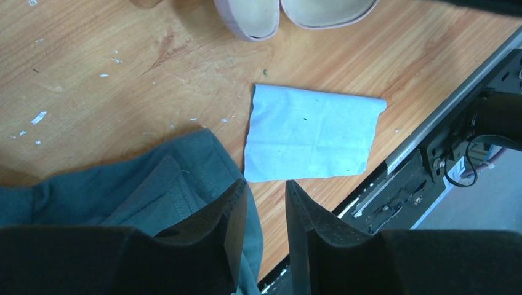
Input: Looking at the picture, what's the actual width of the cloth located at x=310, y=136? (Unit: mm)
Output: Around 74 millimetres, I'd say.
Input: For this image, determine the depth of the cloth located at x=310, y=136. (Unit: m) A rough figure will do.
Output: It's 0.22 metres away.
